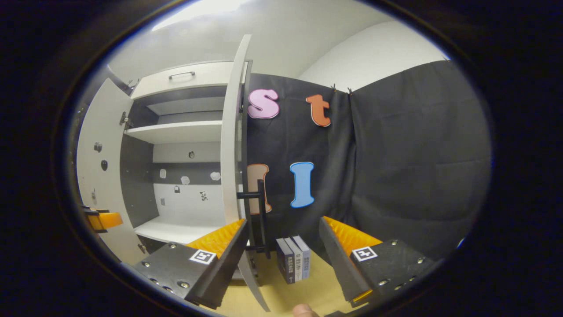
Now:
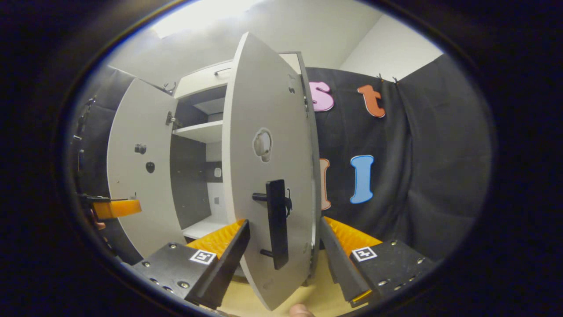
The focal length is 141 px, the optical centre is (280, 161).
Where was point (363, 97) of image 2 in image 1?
[309, 107]
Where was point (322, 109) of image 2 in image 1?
[266, 116]
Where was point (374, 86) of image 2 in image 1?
[325, 96]
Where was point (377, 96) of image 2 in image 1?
[325, 106]
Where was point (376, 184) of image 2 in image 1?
[317, 189]
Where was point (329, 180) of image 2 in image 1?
[268, 185]
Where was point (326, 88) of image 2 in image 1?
[275, 96]
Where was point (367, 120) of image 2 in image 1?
[311, 128]
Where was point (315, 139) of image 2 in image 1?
[243, 146]
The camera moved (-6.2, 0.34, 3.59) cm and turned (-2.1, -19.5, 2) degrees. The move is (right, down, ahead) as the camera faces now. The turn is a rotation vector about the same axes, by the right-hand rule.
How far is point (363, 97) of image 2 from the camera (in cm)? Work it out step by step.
Match in image 1: (309, 107)
Lens distortion: too large to triangulate
Estimated depth ≈ 69.5 cm
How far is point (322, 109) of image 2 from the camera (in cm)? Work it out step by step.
Match in image 1: (266, 116)
Lens distortion: too large to triangulate
Estimated depth ≈ 71.9 cm
